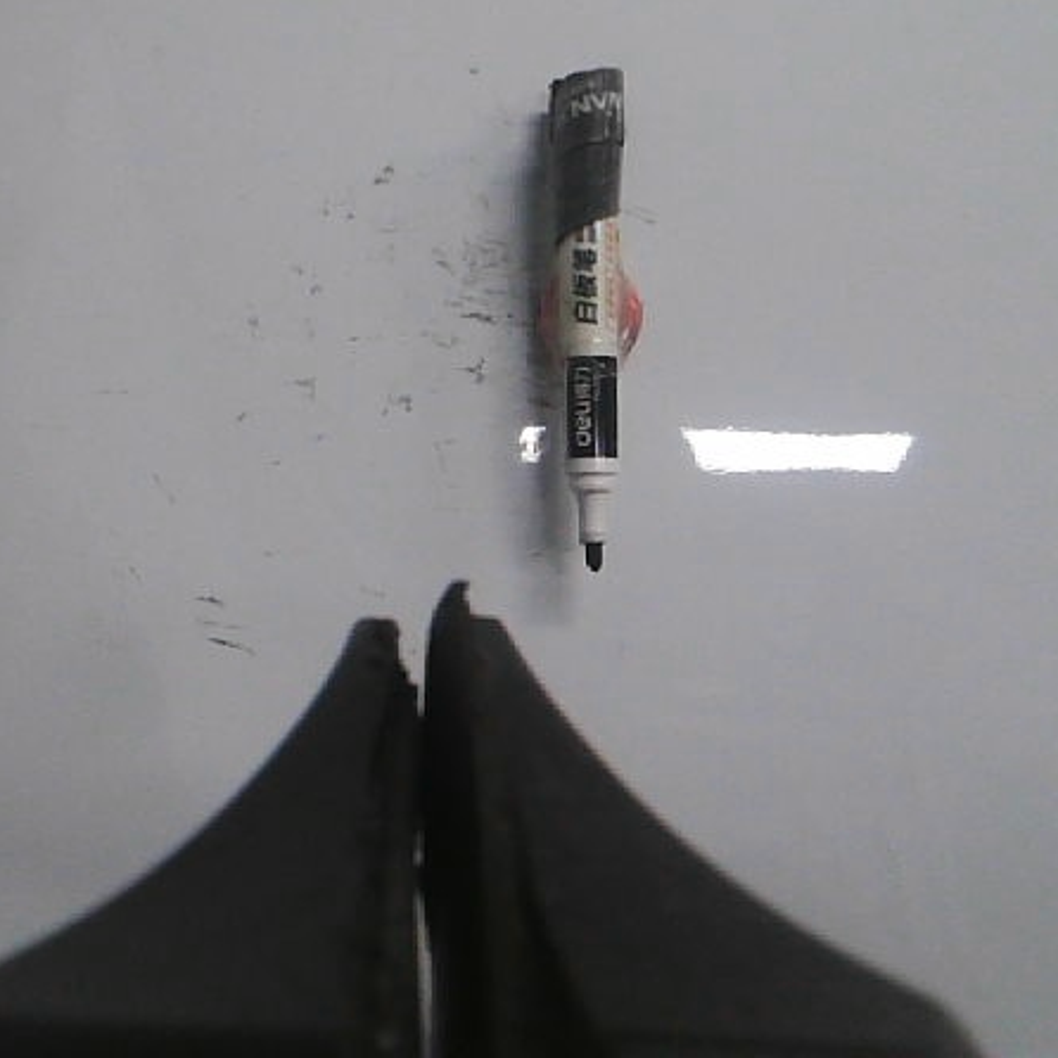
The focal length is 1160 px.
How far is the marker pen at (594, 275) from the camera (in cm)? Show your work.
True span ≈ 13.9 cm
Opposite edges: (592, 72), (598, 568)
Span in pixels = √((598 - 592)² + (568 - 72)²) = 496 px
Depth = focal length × true span / span in pixels = 1160 × 13.9 / 496 = 32.5 cm
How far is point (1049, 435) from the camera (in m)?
0.341
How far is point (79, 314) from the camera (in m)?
0.350
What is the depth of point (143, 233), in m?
0.351
